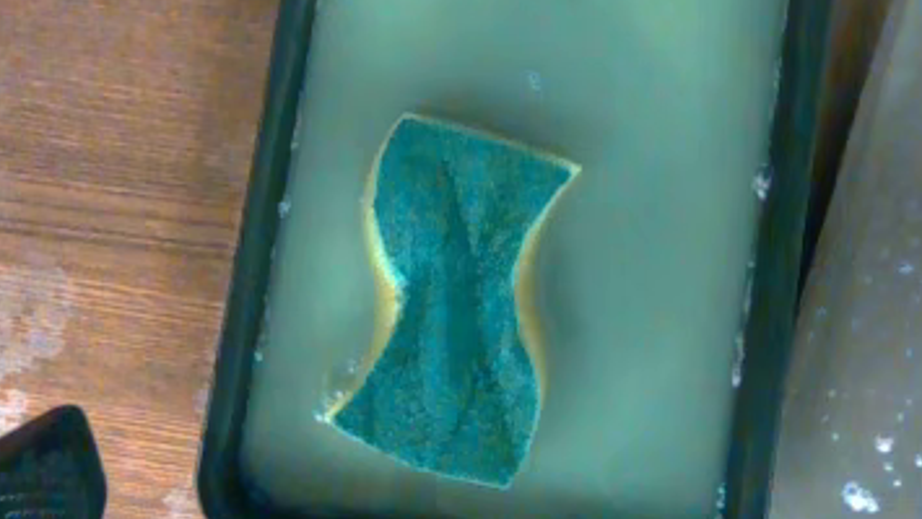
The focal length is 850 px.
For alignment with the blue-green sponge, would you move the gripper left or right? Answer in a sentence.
Relative to the gripper, the blue-green sponge is on the left.
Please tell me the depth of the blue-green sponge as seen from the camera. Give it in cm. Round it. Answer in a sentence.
Measured from the camera, the blue-green sponge is 29 cm away.
